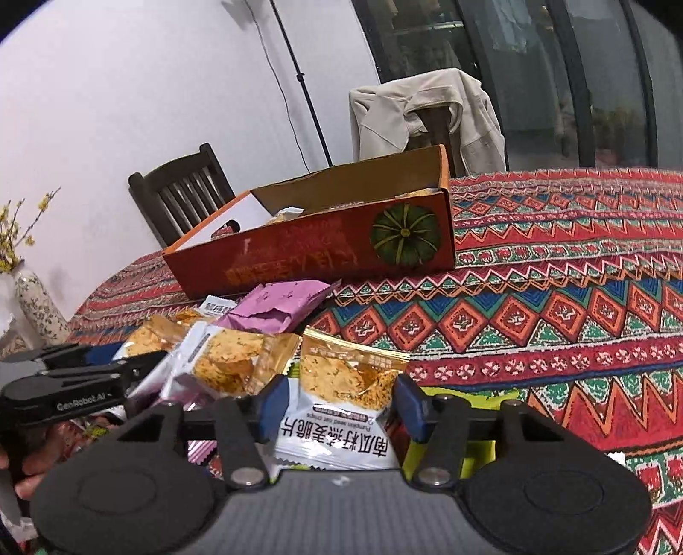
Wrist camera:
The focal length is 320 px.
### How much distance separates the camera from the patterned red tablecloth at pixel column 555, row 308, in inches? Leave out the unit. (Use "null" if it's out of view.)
7.1

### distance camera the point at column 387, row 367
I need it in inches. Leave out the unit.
5.6

